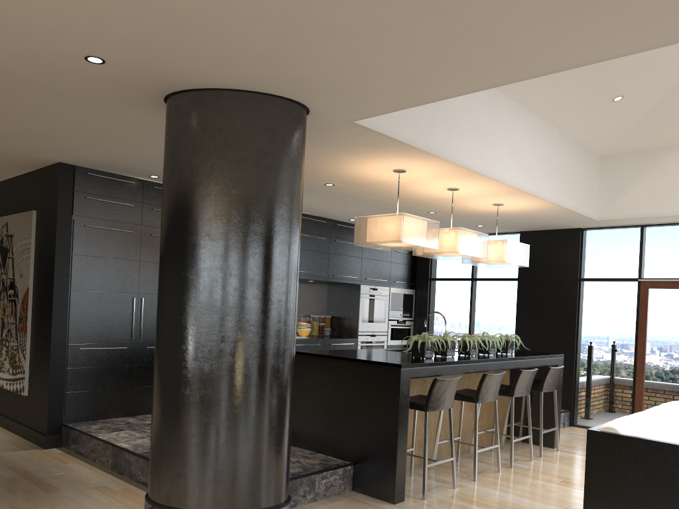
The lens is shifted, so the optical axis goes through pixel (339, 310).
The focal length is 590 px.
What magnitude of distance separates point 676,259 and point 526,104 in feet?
10.4

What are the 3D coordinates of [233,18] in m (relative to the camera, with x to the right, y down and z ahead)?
(-0.47, -1.30, 2.61)

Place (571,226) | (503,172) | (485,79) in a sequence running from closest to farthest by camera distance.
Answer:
1. (485,79)
2. (503,172)
3. (571,226)

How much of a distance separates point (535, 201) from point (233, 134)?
3983 millimetres

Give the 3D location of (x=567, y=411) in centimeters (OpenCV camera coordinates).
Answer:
(311, 137, 798)

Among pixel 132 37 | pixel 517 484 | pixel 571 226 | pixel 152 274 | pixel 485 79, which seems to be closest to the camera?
pixel 132 37

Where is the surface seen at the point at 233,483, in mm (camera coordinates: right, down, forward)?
(-632, 1034, 3497)

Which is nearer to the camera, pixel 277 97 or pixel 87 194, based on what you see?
pixel 277 97

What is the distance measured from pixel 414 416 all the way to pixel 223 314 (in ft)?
7.72

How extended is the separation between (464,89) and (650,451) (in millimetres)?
2470

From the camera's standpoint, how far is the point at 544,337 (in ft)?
27.3

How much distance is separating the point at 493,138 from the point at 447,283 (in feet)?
14.3

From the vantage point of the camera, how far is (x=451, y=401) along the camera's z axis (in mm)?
4877

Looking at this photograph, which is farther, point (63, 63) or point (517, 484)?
point (517, 484)

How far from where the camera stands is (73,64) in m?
3.21

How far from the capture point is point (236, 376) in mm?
3491

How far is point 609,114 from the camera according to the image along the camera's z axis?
628 cm

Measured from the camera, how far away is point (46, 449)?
18.2 feet

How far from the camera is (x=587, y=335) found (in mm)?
8021

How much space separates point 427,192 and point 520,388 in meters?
2.23

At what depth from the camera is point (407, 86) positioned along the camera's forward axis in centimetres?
329

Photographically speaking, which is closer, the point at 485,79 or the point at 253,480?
the point at 485,79

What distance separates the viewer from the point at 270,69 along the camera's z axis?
3145 millimetres
